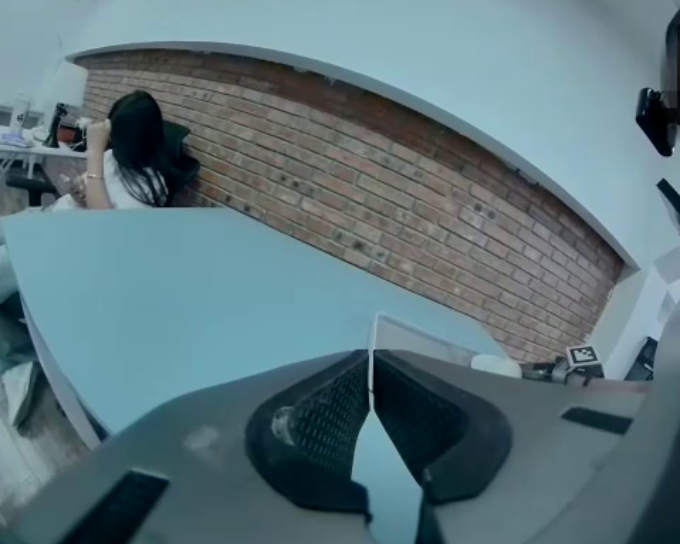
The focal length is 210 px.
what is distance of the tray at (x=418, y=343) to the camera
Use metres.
~0.452 metres
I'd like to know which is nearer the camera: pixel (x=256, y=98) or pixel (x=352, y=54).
pixel (x=352, y=54)
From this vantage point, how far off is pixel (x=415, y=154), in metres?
~0.737 metres
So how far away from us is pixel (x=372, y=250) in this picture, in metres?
~0.862 metres
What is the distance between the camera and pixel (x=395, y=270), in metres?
~0.869 metres
